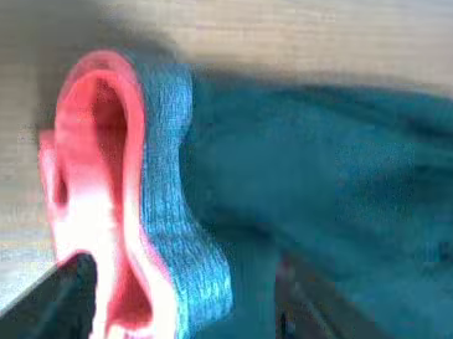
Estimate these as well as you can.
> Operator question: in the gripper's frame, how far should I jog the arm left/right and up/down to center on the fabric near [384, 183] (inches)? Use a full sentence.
In the tool frame, pointing the fingers straight at the fabric near [384, 183] calls for a shift of 5.9 in right and 3.7 in down.
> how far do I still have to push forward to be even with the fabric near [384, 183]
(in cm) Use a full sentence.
The approach depth from the fingertips to the fabric near [384, 183] is about 17.6 cm.
